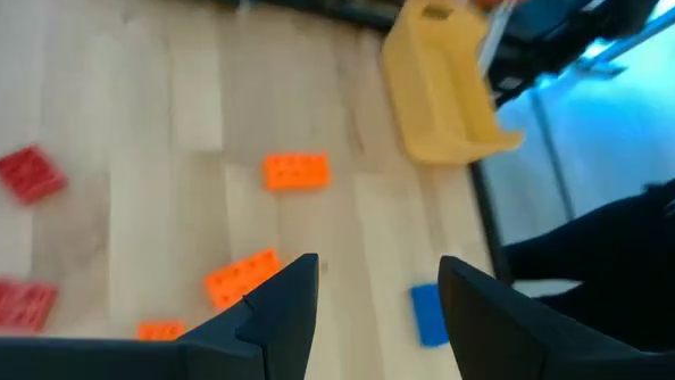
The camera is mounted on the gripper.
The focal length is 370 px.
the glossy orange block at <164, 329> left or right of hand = Left
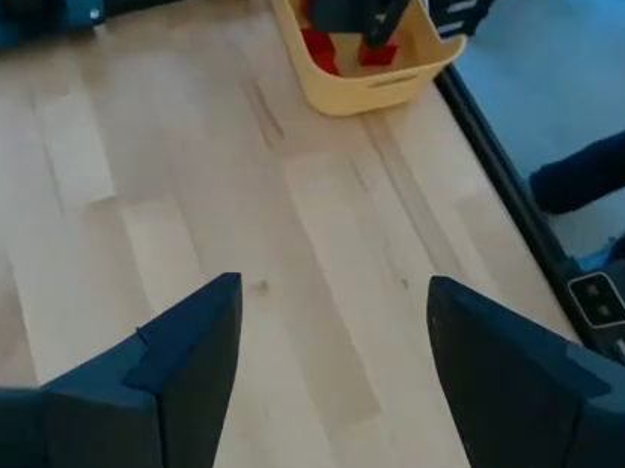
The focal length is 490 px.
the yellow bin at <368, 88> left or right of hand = Right
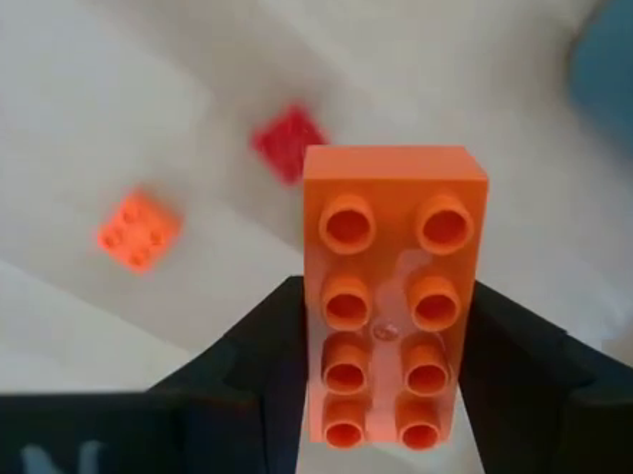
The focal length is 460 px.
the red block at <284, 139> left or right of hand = Left
